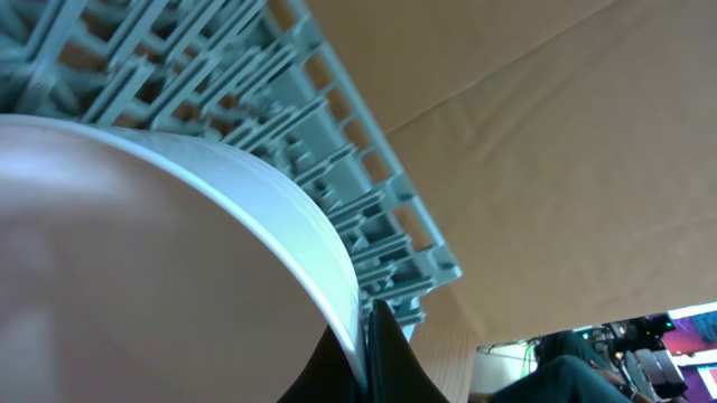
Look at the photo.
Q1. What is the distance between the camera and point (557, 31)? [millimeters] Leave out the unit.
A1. 432

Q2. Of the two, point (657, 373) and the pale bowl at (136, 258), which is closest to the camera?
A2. pale bowl at (136, 258)

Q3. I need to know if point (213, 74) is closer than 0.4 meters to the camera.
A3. yes

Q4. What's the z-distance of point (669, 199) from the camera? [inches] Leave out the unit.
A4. 17.8

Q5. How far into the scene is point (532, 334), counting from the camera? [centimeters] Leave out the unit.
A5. 60.8

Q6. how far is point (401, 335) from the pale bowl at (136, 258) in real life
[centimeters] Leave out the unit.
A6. 10.5

